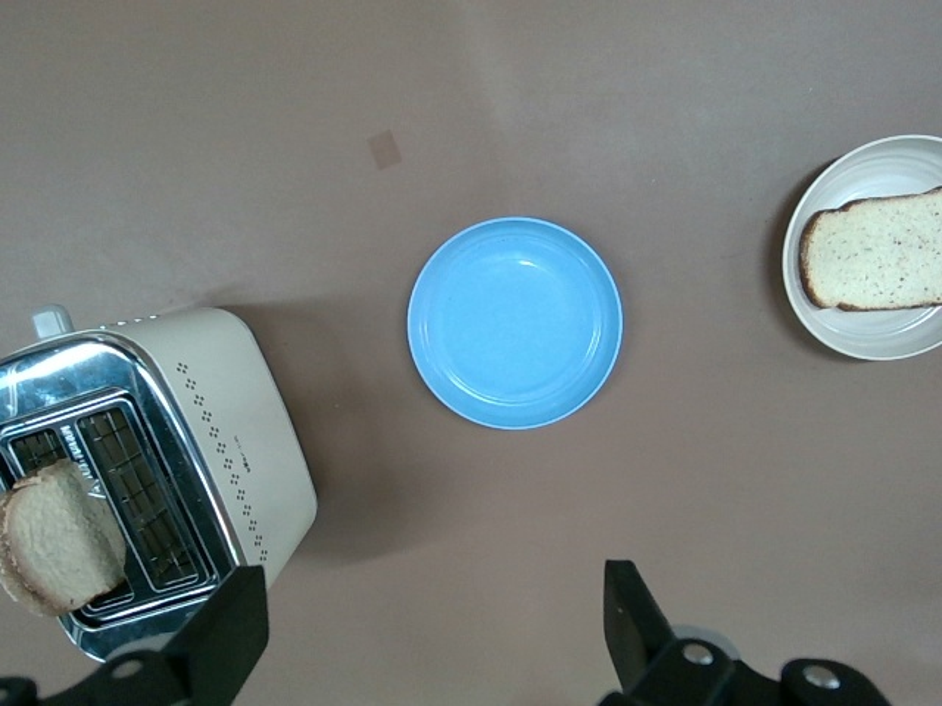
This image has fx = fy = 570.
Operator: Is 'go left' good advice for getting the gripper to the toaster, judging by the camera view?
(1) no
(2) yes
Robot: 2
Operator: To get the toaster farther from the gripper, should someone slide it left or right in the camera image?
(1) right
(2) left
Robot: 2
